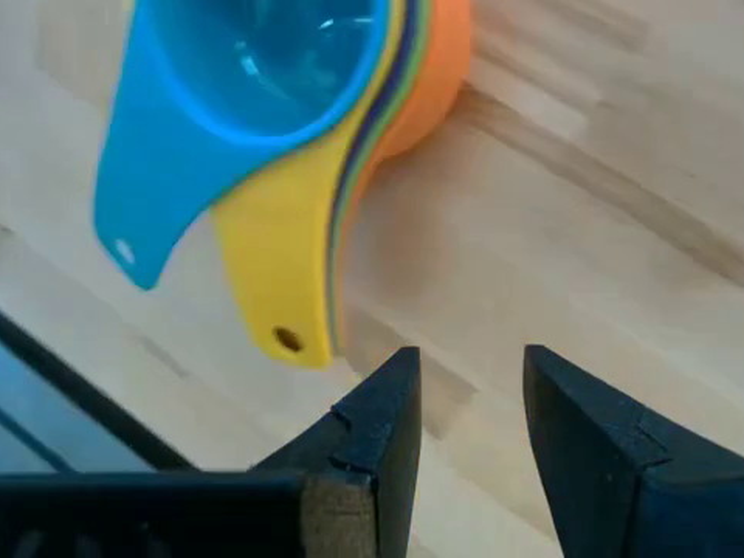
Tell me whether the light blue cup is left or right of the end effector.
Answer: left
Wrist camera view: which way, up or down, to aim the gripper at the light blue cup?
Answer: up
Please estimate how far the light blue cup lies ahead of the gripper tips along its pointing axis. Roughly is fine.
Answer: 6 cm
